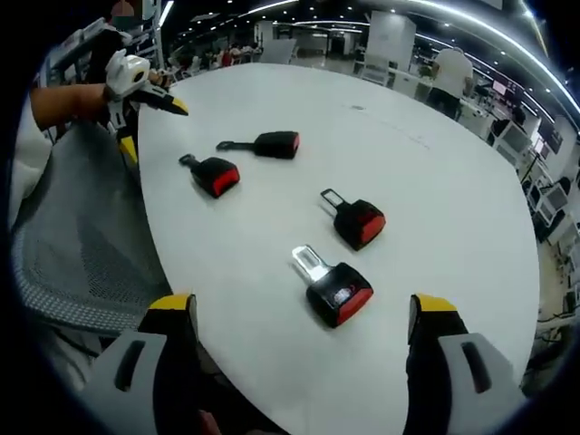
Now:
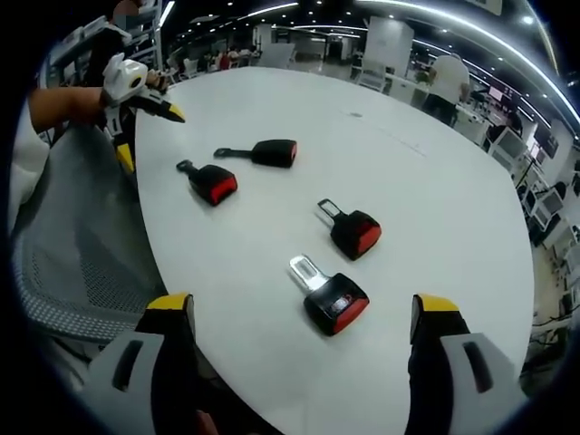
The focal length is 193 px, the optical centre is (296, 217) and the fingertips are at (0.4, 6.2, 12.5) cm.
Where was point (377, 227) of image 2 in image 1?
[381, 216]
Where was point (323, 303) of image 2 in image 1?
[326, 293]
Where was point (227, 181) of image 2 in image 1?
[229, 173]
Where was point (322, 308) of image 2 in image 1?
[324, 299]
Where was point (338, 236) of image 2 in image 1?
[341, 226]
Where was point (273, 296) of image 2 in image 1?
[275, 288]
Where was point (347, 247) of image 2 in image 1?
[350, 237]
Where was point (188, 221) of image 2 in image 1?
[190, 214]
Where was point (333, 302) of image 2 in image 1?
[336, 292]
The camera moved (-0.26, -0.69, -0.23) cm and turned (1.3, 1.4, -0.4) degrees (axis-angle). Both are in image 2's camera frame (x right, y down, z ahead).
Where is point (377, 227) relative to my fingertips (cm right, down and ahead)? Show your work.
In image 1: (381, 216)
Lens distortion: small
Corrected for the turn = (381, 216) rotated by (-1.3, -1.4, 0.4) degrees = (375, 221)
Shift in y = 221 - 227 = -6 px, too small to triangulate
Depth ~ 22.8 cm
Right of the camera ~ 10.2 cm
Down from the camera ~ 1.2 cm
From the fingertips = (right, down, depth) - fingertips = (10.2, 1.2, 22.8) - (0.4, 6.2, 12.5) = (9.8, -5.0, 10.3) cm
Between the fingers? no
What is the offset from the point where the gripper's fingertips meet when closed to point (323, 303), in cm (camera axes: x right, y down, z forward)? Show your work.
In image 1: (326, 293)
Lens distortion: small
Corrected for the turn = (326, 293) rotated by (-1.3, -1.4, 0.4) degrees = (321, 298)
Shift in y = 298 - 303 = -5 px, too small to triangulate
Depth ~ 16.7 cm
Right of the camera ~ 2.5 cm
Down from the camera ~ 8.0 cm
From the fingertips = (right, down, depth) - fingertips = (2.5, 8.0, 16.7) - (0.4, 6.2, 12.5) = (2.1, 1.8, 4.2) cm
Between the fingers? no
